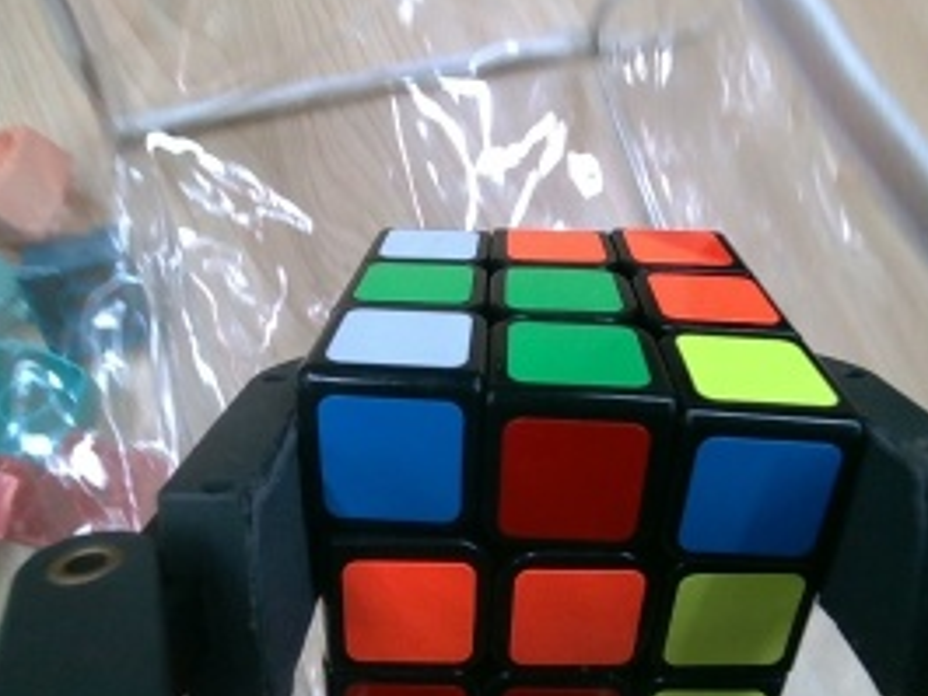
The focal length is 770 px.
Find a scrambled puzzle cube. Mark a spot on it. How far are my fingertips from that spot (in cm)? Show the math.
Where the fingertips would meet: at (552, 395), depth: about 11.2 cm
Scrambled puzzle cube: at (579, 421), depth: about 7.5 cm
Forward = object depth - fingertip depth = 7.5 - 11.2 = -3.7 cm
Right of the fingertips: about 0.0 cm
Down from the fingertips: about 0.0 cm
Distance = sqrt(forward^2 + right^2 + down^2) = sqrt((-3.7)^2 + 0.0^2 + 0.0^2) = 3.7 cm
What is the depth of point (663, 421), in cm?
7.5
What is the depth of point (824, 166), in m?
0.330
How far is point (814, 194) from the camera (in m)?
0.325
